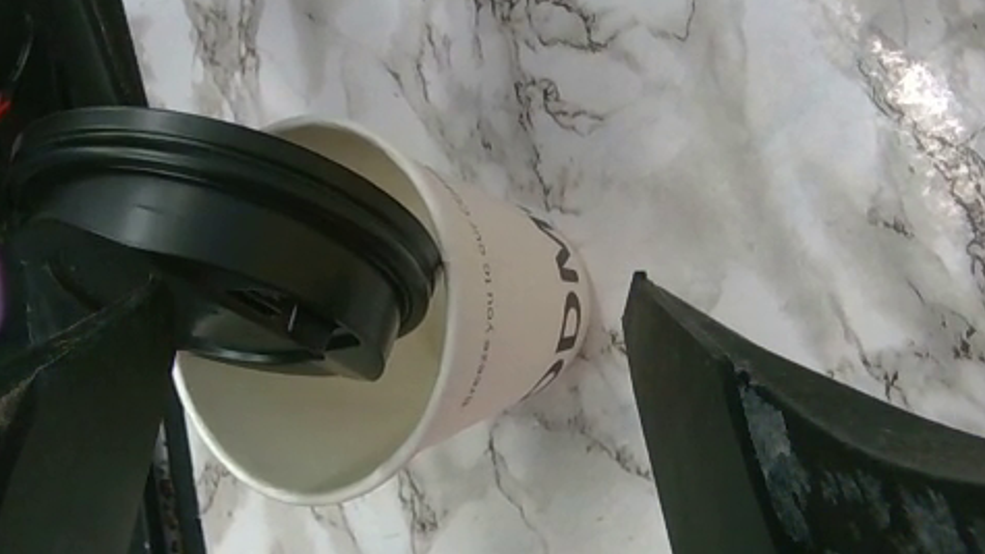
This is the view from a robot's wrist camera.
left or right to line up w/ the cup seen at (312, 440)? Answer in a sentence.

To reach the cup seen at (312, 440), the hand has to go left.

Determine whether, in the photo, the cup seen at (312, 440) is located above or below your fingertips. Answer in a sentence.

In the photo, the cup seen at (312, 440) is below the fingertips.

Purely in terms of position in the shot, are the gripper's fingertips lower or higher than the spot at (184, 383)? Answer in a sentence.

In the shot, the gripper's fingertips appear higher than the spot at (184, 383).

